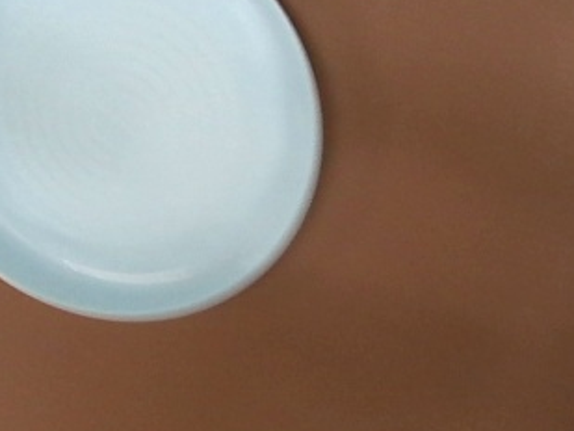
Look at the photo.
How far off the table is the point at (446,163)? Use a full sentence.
Measured up from the table, the point at (446,163) is at 0.0 in.
